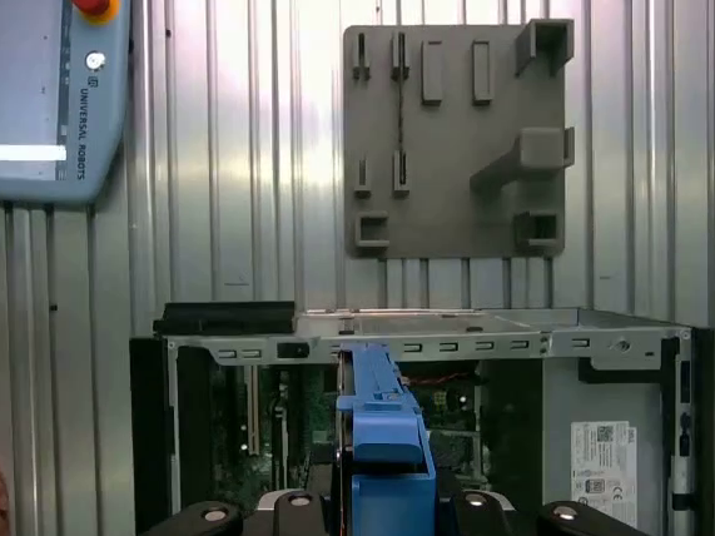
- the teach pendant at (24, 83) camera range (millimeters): 434
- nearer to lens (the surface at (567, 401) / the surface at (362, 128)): surface at (567, 401)
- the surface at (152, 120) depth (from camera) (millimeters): 472
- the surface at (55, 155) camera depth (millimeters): 435
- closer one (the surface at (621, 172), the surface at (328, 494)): surface at (328, 494)
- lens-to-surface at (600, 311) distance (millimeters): 442
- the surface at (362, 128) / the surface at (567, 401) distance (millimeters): 293
